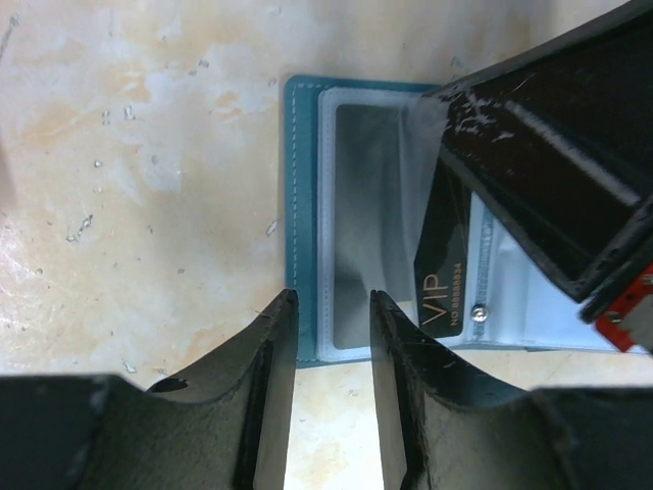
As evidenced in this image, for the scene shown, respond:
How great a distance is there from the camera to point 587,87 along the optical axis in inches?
3.97

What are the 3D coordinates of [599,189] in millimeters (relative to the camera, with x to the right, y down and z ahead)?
(62, -13, 98)

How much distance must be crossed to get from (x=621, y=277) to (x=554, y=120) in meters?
0.045

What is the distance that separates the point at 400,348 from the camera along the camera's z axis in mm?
93

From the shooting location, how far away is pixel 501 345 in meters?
0.189

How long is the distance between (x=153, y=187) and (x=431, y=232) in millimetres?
100

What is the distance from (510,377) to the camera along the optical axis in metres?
0.196

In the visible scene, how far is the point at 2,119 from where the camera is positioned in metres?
0.132

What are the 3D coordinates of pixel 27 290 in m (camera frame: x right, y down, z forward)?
(-0.098, 0.015, 0.145)

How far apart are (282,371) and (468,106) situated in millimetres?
89

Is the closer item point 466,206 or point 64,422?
point 64,422

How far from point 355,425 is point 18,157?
0.510 feet

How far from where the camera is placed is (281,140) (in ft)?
0.497

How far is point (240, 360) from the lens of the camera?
8.6 centimetres

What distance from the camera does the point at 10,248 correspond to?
14.1cm

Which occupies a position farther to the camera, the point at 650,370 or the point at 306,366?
the point at 650,370

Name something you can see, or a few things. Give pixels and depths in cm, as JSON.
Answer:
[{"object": "card holder", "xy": [301, 204], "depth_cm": 15.7}, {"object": "dark card", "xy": [444, 255], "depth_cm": 17.2}]
